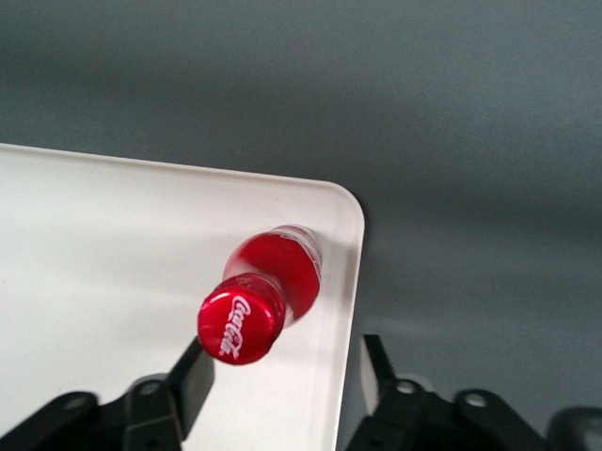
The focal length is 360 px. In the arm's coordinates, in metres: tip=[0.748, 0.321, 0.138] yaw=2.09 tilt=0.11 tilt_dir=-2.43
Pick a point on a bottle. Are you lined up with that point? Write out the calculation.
Bottle: pixel (268, 288)
Where the gripper would land: (299, 285)
Gap right in the picture ≈ -0.002 m
Gap up in the picture ≈ 0.031 m
Picture right, in the arm's axes = (cos(yaw), sin(yaw)) = (cos(2.09), sin(2.09)) = (-0.496, 0.868)
Picture up, in the arm's axes = (-sin(yaw), cos(yaw)) = (-0.868, -0.496)
Move = gap right × picture right + gap up × picture up = -0.002 × (-0.496, 0.868) + 0.031 × (-0.868, -0.496) = (-0.026, -0.017) m
Target = tip + move = (0.748, 0.321) + (-0.026, -0.017) = (0.722, 0.304) m
Distance to move = √((-0.026)² + (-0.017)²) = 0.031 m
Lined up (within 0.02 m)? 0.031 ≥ 0.02, so no
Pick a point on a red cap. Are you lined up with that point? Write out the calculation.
Red cap: pixel (241, 315)
Where the gripper would land: (299, 285)
Gap right in the picture ≈ -0.010 m
Gap up in the picture ≈ 0.024 m (as if seen from straight overhead; perspective puts the point's pixel below the landing spot)
Picture right, in the arm's axes = (cos(yaw), sin(yaw)) = (cos(2.09), sin(2.09)) = (-0.496, 0.868)
Picture up, in the arm's axes = (-sin(yaw), cos(yaw)) = (-0.868, -0.496)
Move = gap right × picture right + gap up × picture up = -0.010 × (-0.496, 0.868) + 0.024 × (-0.868, -0.496) = (-0.016, -0.021) m
Target = tip + move = (0.748, 0.321) + (-0.016, -0.021) = (0.732, 0.300) m
Distance to move = √((-0.016)² + (-0.021)²) = 0.026 m
Lined up (within 0.02 m)? 0.026 ≥ 0.02, so no
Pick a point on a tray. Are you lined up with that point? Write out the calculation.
Tray: pixel (116, 244)
Where the gripper would land: (299, 285)
Gap right in the picture ≈ -0.156 m
Gap up in the picture ≈ 0.037 m
Picture right, in the arm's axes = (cos(yaw), sin(yaw)) = (cos(2.09), sin(2.09)) = (-0.496, 0.868)
Picture up, in the arm's axes = (-sin(yaw), cos(yaw)) = (-0.868, -0.496)
Move = gap right × picture right + gap up × picture up = -0.156 × (-0.496, 0.868) + 0.037 × (-0.868, -0.496) = (0.045, -0.154) m
Target = tip + move = (0.748, 0.321) + (0.045, -0.154) = (0.793, 0.167) m
Distance to move = √(0.045² + (-0.154)²) = 0.160 m
Lined up (within 0.02 m)? 0.160 ≥ 0.02, so no
